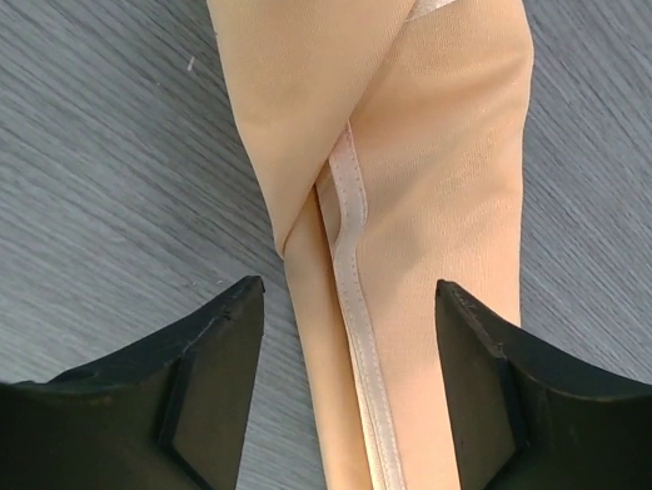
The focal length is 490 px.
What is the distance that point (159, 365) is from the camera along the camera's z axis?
8.3 centimetres

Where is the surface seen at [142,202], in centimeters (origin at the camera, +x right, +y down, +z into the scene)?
(-5.6, -1.3, 15.4)

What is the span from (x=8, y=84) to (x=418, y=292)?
0.441 ft

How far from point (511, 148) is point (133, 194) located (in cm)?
11.7

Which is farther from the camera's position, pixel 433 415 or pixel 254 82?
pixel 433 415

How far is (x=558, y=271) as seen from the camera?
0.194 meters

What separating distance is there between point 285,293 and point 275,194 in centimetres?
4.6

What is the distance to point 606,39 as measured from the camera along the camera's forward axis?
0.160 m

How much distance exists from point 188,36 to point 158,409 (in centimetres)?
10.6

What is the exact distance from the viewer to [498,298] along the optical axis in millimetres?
175

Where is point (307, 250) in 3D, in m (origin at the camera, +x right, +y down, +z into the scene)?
(-0.006, 0.002, 0.154)

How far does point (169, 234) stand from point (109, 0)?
0.068 m

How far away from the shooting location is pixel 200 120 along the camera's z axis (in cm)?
14.8

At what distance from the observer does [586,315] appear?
0.206 meters

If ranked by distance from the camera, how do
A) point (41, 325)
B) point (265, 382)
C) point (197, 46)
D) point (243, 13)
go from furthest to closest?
point (265, 382), point (41, 325), point (197, 46), point (243, 13)

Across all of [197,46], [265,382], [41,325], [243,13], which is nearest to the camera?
[243,13]

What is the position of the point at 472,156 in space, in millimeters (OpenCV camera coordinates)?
(44, -27, 144)

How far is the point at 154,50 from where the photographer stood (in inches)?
5.45

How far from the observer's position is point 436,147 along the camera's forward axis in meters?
0.140

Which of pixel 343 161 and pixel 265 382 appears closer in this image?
pixel 343 161

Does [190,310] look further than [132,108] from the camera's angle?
Yes

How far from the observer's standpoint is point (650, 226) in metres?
0.194

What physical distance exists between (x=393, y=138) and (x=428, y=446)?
5.00 inches
